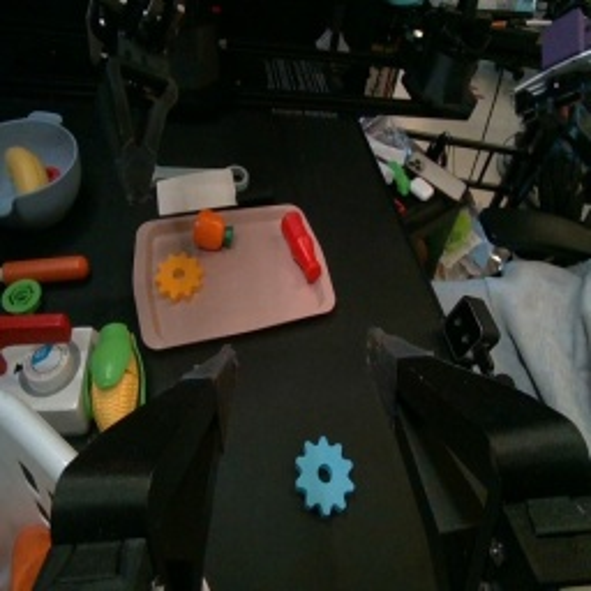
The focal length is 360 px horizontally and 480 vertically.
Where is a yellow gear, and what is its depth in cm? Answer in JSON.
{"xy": [181, 275], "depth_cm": 43.4}
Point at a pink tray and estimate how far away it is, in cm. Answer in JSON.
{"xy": [250, 312], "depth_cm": 42.1}
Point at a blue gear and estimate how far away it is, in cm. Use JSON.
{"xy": [326, 479], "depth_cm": 33.0}
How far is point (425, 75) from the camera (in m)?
0.798
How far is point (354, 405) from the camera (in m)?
0.378
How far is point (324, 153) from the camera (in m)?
0.620
